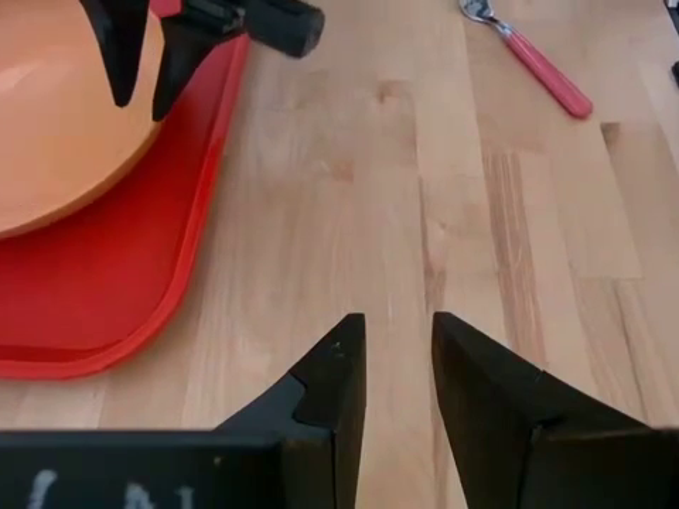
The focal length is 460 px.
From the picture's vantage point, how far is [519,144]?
338 mm

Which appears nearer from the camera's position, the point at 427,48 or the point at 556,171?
the point at 556,171

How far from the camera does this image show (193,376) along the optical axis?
26.9 cm

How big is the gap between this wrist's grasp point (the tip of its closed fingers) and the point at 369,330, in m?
0.170

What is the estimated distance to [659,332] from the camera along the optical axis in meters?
0.268

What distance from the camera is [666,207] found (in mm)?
309

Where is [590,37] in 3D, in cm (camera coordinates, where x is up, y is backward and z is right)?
(19.0, -39.0, 21.9)

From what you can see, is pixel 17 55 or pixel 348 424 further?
pixel 17 55

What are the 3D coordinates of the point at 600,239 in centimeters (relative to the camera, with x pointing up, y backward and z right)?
(1.0, -29.9, 17.5)

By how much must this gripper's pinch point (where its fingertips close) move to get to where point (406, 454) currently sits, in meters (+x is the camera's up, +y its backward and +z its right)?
(-0.088, -0.135, 0.022)

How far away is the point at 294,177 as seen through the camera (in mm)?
333

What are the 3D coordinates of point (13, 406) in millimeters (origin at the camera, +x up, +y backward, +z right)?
(-87, -266, -187)

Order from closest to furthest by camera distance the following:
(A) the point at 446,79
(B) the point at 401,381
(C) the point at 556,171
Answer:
1. (B) the point at 401,381
2. (C) the point at 556,171
3. (A) the point at 446,79

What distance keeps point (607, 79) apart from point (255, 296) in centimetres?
33.1

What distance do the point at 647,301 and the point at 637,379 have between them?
52mm

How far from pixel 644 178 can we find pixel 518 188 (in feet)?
0.307

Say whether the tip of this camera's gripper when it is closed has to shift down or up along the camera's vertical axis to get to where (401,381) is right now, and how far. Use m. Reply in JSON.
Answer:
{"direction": "down", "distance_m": 0.053}

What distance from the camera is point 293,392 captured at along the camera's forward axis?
2.63 inches

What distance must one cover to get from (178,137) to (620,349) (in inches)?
13.23

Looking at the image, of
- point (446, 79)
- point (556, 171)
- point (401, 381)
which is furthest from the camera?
point (446, 79)

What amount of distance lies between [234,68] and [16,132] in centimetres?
17.4

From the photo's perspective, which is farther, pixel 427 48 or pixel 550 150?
pixel 427 48

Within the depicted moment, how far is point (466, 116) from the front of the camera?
0.353 metres

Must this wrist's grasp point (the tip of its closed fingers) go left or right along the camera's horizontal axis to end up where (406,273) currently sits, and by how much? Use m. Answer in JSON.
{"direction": "right", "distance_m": 0.029}

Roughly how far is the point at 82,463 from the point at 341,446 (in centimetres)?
3.7

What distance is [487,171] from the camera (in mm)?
328

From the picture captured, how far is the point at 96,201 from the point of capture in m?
0.329
